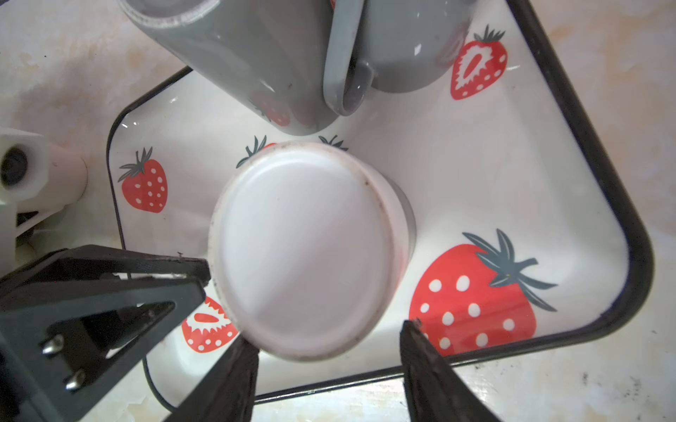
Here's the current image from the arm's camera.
* **the strawberry tray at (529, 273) side relative to gripper (left/right):** Right.
* **side offset from the gripper to the grey mug at (254, 44):** Left: 2.8 cm.
* **gripper-frame in-plane end effector move to the handle at (343, 97):** Right: 1.1 cm and up: 7.5 cm.
* **TCP approach offset of the grey mug at (254, 44):** 5.2 cm.
* **the strawberry tray camera range:** 14.3 cm.
* **TCP to the handle at (343, 97) along tool axis:** 9.3 cm.
* **hand-cam up/down offset from the gripper axis to the grey mug at (254, 44):** Up: 9.7 cm.
